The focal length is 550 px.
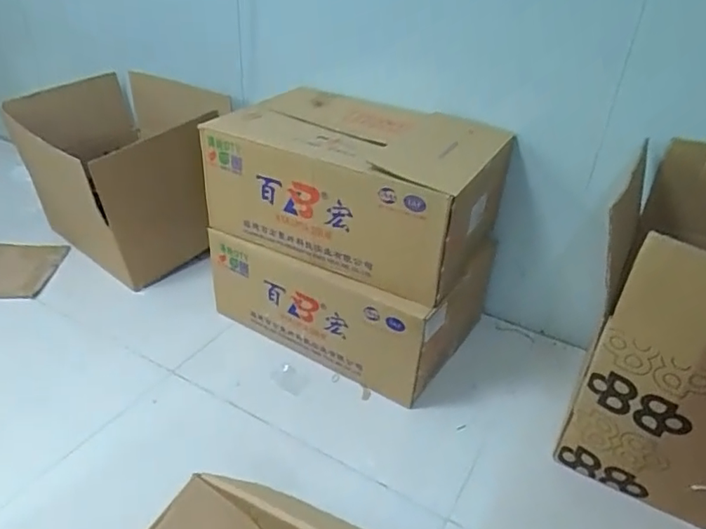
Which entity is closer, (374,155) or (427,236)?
(427,236)

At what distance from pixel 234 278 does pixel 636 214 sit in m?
1.036

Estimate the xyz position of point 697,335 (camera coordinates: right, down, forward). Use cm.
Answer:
(56.4, 11.5, 89.8)

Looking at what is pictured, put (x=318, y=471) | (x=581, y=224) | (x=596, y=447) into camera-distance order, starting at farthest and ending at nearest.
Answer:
(x=581, y=224), (x=318, y=471), (x=596, y=447)

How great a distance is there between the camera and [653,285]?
90.8 cm

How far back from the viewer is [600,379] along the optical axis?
1.071 metres

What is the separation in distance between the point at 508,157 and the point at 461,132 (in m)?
0.187

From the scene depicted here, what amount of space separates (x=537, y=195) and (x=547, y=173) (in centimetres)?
6.4

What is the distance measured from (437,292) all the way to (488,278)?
403 mm

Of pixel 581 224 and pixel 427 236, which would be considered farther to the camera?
pixel 581 224

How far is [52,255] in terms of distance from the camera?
6.194 feet

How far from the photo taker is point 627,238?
1.293m

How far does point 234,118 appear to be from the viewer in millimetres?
1408

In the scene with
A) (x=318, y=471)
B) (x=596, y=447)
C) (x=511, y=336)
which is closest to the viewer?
(x=596, y=447)

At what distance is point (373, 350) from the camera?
1346 mm

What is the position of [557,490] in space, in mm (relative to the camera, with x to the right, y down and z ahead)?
(450, 496, 1208)

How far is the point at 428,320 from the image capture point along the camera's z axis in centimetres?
124.0

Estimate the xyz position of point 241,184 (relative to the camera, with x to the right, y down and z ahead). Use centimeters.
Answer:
(-28.0, -20.1, 137.3)

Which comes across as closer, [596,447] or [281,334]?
[596,447]

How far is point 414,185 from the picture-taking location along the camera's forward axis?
3.723 ft

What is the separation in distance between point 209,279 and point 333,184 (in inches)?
24.01

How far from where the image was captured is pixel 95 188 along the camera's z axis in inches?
63.45

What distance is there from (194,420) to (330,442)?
356mm
